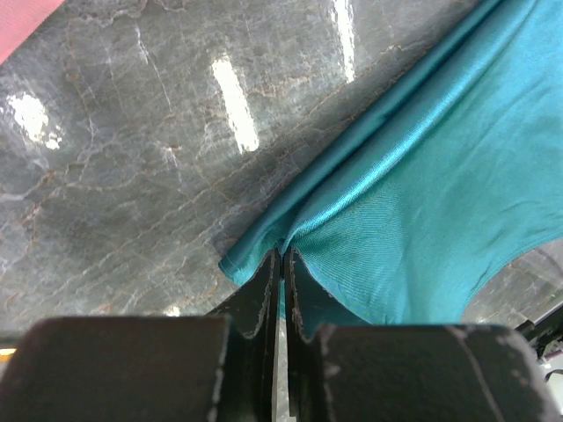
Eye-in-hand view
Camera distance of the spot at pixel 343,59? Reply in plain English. Somewhere near 161 mm.
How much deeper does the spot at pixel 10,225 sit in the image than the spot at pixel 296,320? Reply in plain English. Roughly 53 mm farther from the camera.
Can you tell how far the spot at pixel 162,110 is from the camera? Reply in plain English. About 136 mm from the camera.
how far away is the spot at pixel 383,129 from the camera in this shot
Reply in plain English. About 180 mm from the camera.
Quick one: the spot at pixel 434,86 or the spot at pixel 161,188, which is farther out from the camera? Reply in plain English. The spot at pixel 434,86 is the more distant one.
